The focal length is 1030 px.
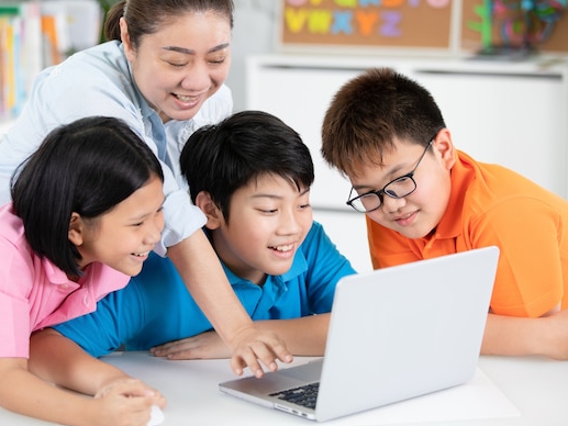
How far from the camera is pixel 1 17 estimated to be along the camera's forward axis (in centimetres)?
358

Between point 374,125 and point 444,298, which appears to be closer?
point 444,298

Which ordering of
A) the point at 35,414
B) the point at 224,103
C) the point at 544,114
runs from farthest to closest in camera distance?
the point at 544,114 → the point at 224,103 → the point at 35,414

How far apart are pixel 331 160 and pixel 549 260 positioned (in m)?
0.41

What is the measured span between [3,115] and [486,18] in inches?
76.0

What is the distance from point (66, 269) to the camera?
1.39m

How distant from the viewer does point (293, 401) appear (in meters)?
1.34

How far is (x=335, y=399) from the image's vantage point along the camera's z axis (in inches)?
50.4

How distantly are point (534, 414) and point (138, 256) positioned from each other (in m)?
0.57

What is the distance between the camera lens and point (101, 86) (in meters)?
1.62

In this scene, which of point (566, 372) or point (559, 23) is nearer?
point (566, 372)

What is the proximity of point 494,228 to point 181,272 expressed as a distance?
19.5 inches

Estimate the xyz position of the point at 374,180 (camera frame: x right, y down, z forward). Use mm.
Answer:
(148, -53, 1698)

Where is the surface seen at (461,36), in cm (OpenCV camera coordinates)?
(73, -72, 422)

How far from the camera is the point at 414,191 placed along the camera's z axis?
170cm

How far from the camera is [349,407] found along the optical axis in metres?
1.30

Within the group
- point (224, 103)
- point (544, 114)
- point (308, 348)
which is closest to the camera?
point (308, 348)

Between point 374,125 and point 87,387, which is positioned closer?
point 87,387

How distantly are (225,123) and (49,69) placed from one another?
341 millimetres

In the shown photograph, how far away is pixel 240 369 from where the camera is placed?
4.61 feet

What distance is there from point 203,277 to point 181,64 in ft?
1.19

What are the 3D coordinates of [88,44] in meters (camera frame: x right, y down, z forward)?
(-0.75, -0.65, 3.95)

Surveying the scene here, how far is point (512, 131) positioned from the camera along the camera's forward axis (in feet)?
13.4
